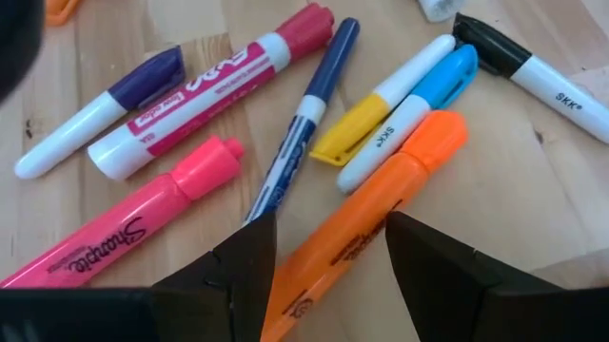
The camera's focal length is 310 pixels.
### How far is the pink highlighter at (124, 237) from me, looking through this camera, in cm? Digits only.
11.5

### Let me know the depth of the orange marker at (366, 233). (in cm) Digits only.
10.9

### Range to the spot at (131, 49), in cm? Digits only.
15.7

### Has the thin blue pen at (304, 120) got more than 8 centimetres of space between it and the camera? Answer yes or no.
yes

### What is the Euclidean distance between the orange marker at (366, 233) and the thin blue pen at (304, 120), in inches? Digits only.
2.1

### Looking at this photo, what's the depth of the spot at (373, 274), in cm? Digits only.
11.7

